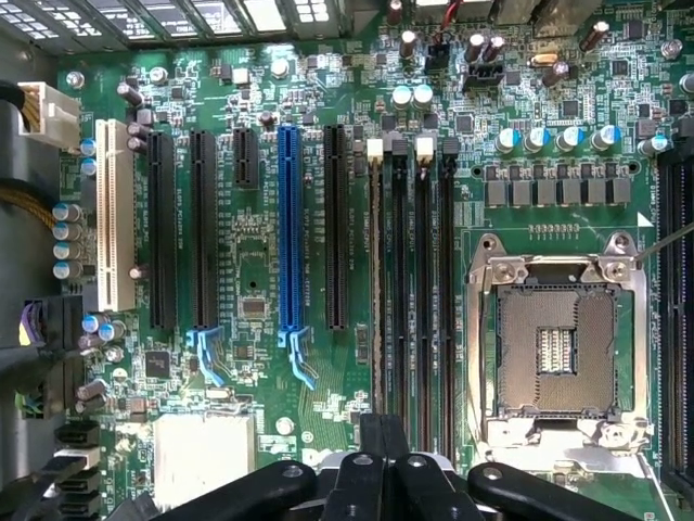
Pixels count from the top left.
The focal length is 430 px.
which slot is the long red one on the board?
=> There's no long red slot; the brightly coloured one is blue.
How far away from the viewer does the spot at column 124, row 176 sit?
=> 7.6 inches
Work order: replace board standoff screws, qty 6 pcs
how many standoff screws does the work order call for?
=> 6 pcs
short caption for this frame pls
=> Gripper over a green motherboard
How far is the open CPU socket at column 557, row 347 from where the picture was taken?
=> 7.4 inches
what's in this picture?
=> A top-down view of a green computer motherboard with expansion slots, memory slots and a CPU socket, with a black gripper at the bottom edge.
